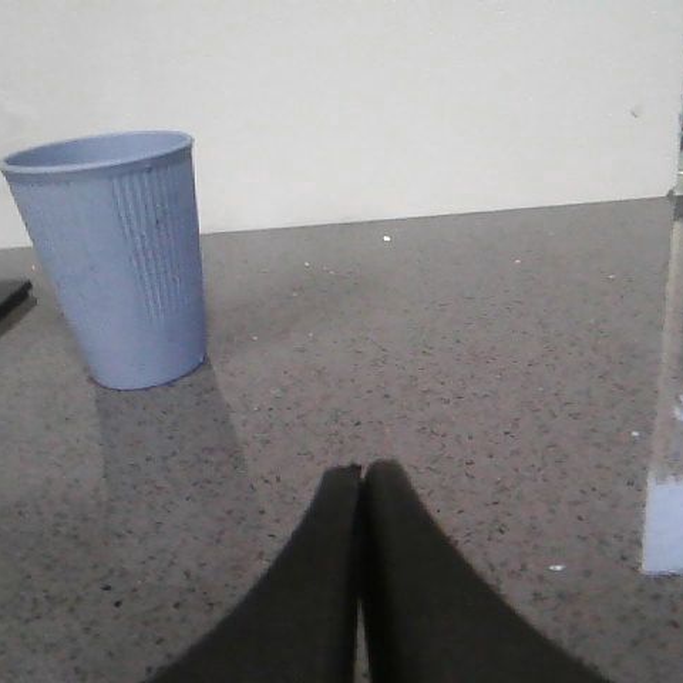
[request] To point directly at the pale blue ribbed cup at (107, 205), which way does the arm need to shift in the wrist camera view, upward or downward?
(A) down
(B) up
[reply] B
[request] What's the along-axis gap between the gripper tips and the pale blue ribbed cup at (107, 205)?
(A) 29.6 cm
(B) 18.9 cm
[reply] B
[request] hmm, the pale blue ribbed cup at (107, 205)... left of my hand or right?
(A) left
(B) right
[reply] A
